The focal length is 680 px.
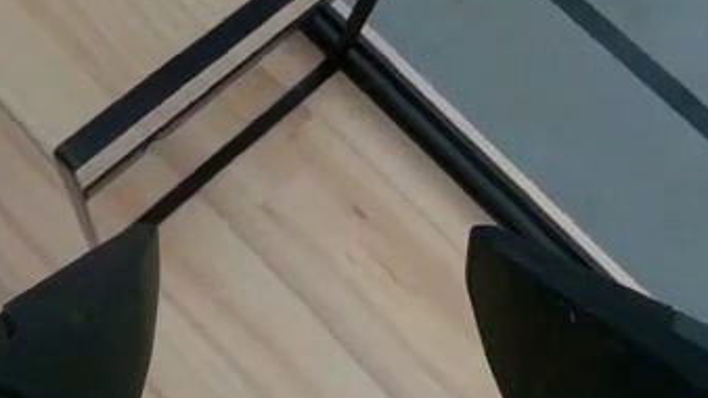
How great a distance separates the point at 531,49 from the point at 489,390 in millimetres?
1280

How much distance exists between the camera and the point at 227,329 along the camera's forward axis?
393mm

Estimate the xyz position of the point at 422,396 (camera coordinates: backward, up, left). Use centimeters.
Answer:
(-41.7, -11.4, -3.7)

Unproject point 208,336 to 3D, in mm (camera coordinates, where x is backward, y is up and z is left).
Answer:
(-389, -78, 84)

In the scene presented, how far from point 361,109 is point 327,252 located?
10.0 cm

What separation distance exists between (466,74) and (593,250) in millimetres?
1099

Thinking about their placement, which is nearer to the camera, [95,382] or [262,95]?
[95,382]

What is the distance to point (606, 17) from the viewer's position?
167.3cm

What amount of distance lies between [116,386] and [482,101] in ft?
4.838

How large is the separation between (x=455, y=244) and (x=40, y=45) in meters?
0.285

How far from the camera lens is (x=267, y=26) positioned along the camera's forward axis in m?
0.269

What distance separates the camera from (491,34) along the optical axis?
61.60 inches

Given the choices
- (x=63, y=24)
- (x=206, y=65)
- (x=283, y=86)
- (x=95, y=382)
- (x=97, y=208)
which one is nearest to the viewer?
(x=95, y=382)

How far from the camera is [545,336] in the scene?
9.0cm

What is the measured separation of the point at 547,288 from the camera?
0.088 m

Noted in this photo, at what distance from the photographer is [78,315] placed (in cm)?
7.1

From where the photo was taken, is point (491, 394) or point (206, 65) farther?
point (491, 394)

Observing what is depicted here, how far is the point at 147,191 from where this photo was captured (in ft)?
1.310

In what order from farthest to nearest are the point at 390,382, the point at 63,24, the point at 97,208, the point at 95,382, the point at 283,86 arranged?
the point at 283,86, the point at 390,382, the point at 97,208, the point at 63,24, the point at 95,382

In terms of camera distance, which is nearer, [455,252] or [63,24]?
[63,24]

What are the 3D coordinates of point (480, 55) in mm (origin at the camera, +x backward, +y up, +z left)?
(-1539, 320, -276)

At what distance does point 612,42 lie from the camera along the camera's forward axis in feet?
5.426

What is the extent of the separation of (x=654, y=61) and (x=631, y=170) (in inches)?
11.87
